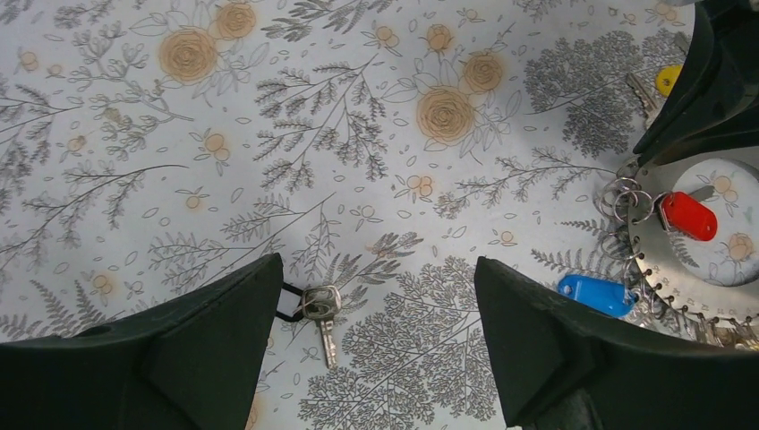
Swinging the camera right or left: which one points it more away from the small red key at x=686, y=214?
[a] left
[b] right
a
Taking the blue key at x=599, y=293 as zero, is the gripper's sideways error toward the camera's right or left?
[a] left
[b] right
a
